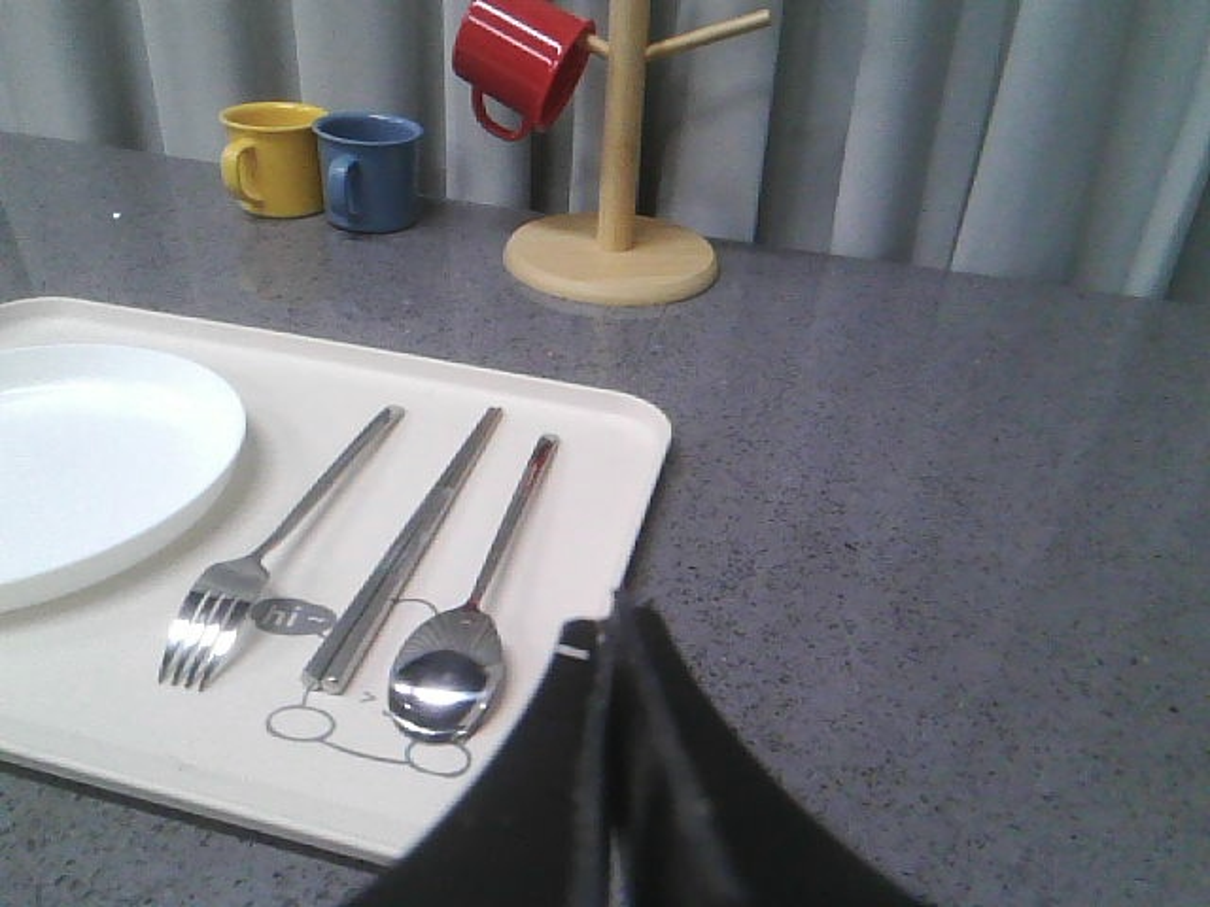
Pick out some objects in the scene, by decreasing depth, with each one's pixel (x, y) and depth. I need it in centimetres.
1. yellow mug: [269, 161]; 66.5 cm
2. blue mug: [367, 161]; 64.4 cm
3. wooden mug rack: [615, 256]; 63.7 cm
4. red mug: [530, 55]; 57.5 cm
5. white plate: [108, 454]; 41.5 cm
6. silver fork: [203, 633]; 32.4 cm
7. silver spoon: [447, 677]; 31.3 cm
8. white tray: [80, 698]; 30.5 cm

